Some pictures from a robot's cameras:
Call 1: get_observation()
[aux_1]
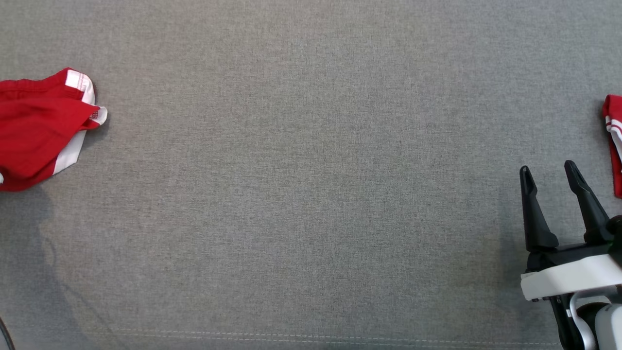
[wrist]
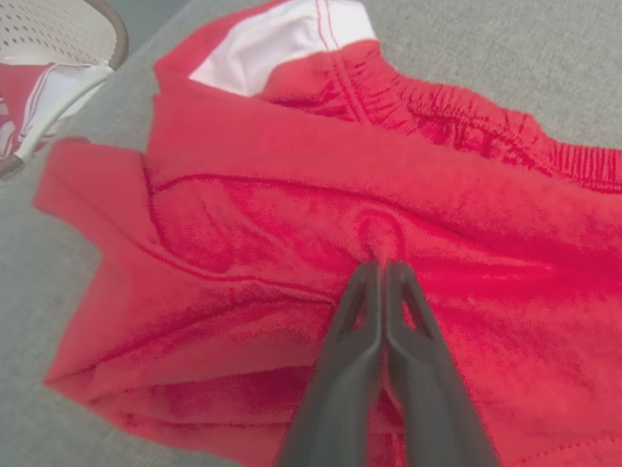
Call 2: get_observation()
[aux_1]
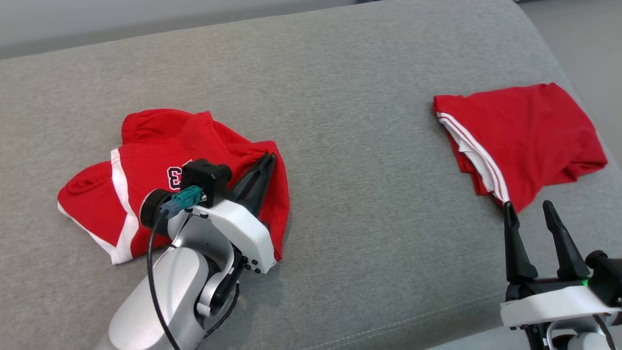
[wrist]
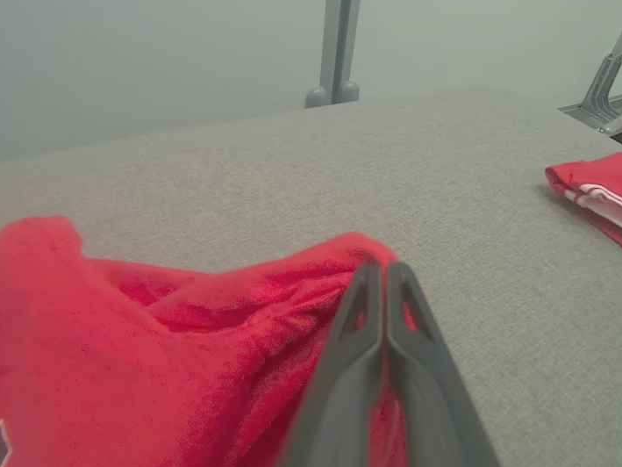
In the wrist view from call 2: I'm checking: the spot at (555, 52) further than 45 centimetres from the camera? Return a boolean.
true
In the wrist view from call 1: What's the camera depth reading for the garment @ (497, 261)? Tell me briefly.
10.8 centimetres or so.
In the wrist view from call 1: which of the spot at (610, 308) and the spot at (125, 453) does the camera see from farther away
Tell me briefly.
That would be the spot at (125, 453).
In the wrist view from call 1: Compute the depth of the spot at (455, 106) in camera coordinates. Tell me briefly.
Estimated at 13.8 centimetres.
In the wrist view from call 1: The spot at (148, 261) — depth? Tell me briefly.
Roughly 12.5 centimetres from the viewpoint.
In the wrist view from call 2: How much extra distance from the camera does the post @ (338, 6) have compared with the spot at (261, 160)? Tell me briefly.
35.5 centimetres more distance.
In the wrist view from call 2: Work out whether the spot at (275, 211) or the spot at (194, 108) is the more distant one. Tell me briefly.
The spot at (194, 108).
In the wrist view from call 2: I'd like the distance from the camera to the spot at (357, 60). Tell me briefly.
That's 78.6 centimetres.
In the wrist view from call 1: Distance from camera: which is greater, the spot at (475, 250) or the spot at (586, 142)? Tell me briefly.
The spot at (586, 142) is the farther one.
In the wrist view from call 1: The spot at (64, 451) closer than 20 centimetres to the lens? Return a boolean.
true
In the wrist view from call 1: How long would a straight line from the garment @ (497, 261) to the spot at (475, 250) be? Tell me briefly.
Best guess: 0.6 centimetres.
